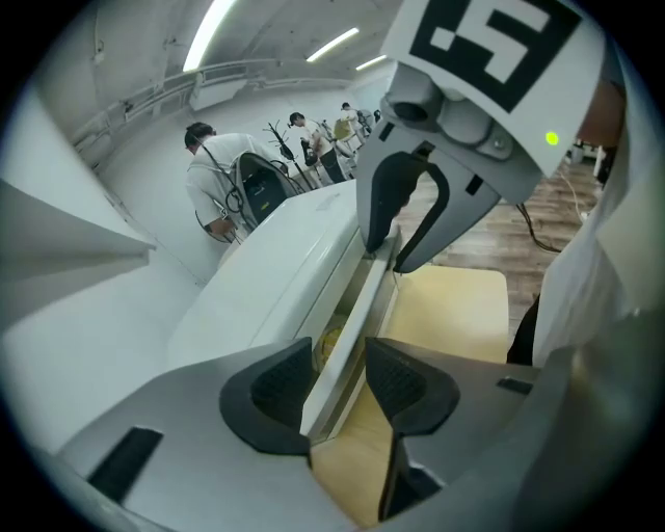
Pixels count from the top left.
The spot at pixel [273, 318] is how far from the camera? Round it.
I'd say 0.12 meters.

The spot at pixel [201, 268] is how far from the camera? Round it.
I'd say 2.03 meters.

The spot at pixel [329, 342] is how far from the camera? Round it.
I'd say 0.22 meters.

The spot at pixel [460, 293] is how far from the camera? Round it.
I'd say 0.30 meters.

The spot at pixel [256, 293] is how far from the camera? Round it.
I'd say 0.14 meters.

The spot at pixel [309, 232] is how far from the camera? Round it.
I'd say 0.18 meters.

